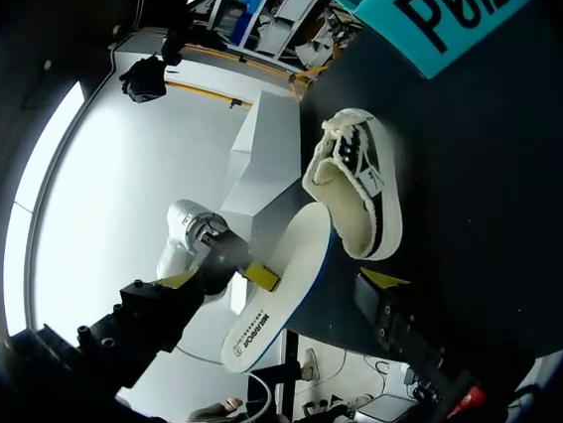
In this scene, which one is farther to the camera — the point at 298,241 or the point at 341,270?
the point at 341,270

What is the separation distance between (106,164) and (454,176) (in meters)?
2.113

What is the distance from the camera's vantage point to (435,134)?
20.3 cm

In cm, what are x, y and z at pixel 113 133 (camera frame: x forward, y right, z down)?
(139.8, -159.5, -70.9)

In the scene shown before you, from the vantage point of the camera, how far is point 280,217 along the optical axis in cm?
60.8

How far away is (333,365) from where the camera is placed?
123.1cm

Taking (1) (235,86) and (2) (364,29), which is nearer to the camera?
(2) (364,29)

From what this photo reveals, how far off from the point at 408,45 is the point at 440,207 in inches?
8.14

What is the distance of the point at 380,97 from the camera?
0.302 meters

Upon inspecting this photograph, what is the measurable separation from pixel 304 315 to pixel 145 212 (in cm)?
152.4

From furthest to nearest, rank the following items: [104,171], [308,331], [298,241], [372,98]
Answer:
[104,171] → [308,331] → [372,98] → [298,241]

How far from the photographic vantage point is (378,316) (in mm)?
75

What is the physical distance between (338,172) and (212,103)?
81.07 inches

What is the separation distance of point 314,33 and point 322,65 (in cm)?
42.8

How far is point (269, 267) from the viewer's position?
27.0cm

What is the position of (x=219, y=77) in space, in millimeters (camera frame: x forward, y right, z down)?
(1835, -664, -1419)

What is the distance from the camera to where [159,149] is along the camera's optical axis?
1567mm

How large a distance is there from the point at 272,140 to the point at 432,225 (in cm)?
44.3

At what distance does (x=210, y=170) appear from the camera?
1.728 meters

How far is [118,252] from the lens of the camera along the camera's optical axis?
1.233m

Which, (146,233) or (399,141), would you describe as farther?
(146,233)

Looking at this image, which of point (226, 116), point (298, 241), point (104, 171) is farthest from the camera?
point (226, 116)

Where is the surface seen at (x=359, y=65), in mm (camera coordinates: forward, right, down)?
(362, 179, -328)
